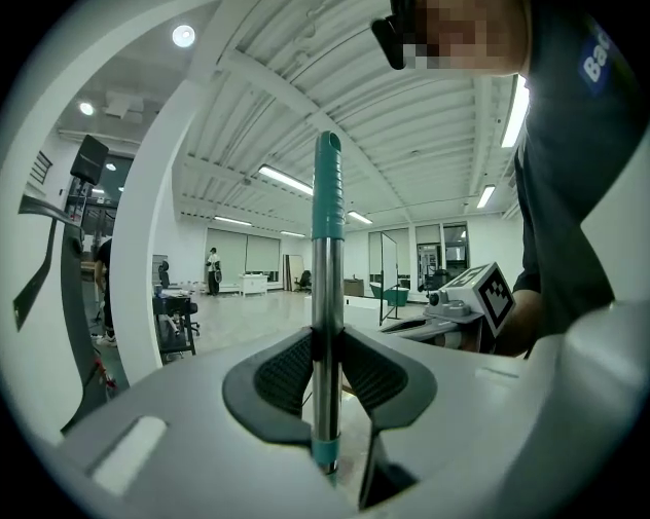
In the depth comparison of the spot at pixel (301,140) and the spot at pixel (272,162), the closer one is the spot at pixel (301,140).
Between the spot at pixel (236,268) and the spot at pixel (250,165), the distance is 4.12 metres.
Checking the spot at pixel (236,268) against the spot at pixel (206,167), the farther from the camera turns out to be the spot at pixel (236,268).
The depth at the spot at pixel (453,251) is 4.02 metres.
Along the camera's viewing axis, the spot at pixel (448,337) is 0.14 metres out.
